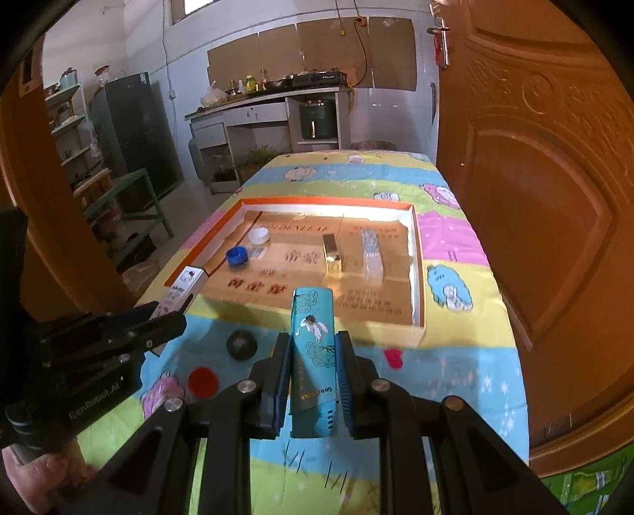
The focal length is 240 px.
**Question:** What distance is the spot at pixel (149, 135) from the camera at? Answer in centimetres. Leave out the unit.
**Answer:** 187.3

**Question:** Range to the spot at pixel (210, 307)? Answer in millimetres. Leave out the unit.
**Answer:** 255

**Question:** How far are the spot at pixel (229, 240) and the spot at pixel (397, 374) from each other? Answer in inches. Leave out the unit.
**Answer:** 12.5

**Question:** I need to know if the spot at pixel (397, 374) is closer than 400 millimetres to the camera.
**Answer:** yes

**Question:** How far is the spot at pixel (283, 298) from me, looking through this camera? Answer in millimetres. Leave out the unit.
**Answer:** 262

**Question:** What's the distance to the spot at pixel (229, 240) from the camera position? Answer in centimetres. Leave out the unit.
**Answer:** 37.9

